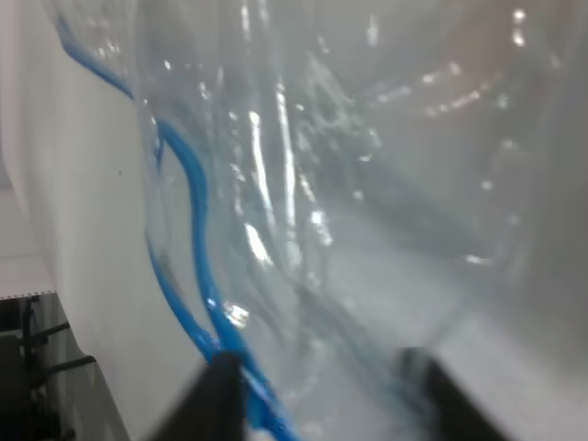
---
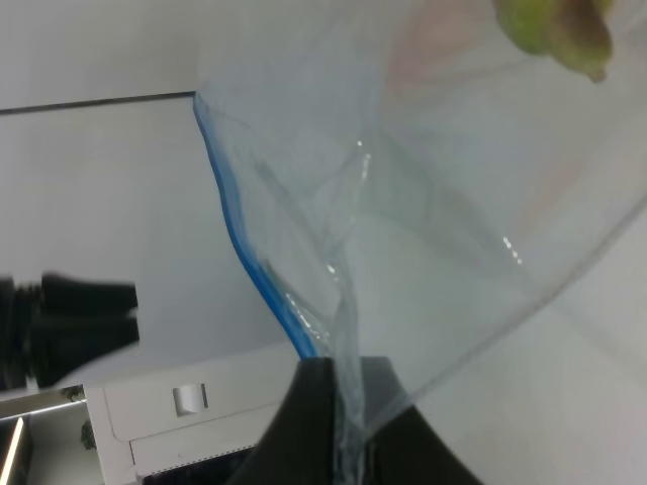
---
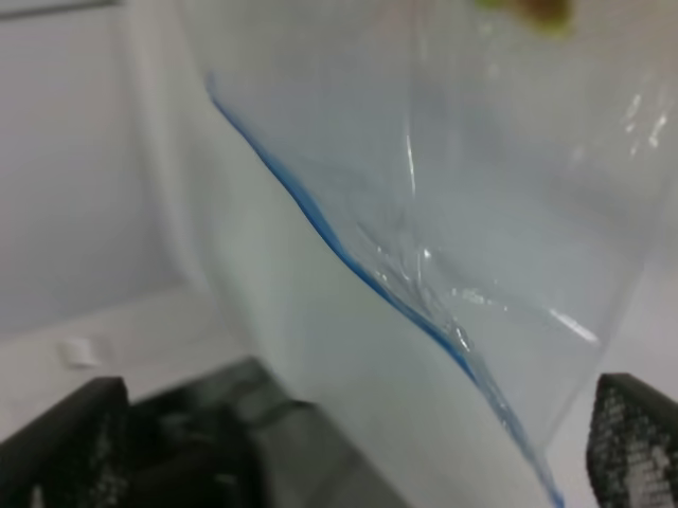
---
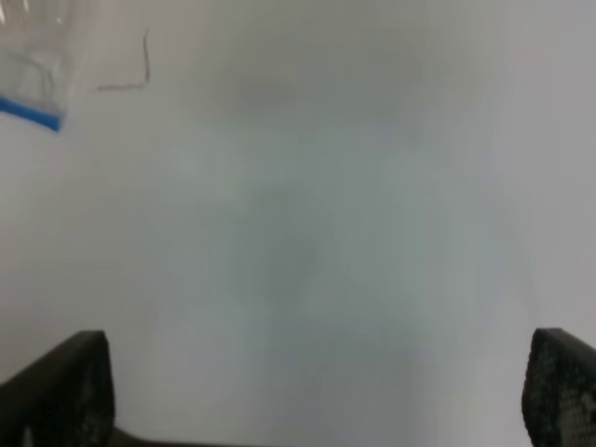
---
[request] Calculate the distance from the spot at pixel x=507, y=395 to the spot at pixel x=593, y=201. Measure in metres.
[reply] 0.156 meters
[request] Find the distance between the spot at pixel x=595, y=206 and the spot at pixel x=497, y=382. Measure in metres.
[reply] 0.149 meters
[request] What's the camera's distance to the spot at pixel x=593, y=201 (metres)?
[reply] 0.418 meters
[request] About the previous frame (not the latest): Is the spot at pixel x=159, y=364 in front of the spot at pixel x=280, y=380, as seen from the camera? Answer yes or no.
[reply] no
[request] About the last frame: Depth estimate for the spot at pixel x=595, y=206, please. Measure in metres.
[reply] 0.416 meters
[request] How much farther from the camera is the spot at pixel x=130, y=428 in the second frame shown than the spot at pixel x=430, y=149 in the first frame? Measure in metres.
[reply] 1.231 meters
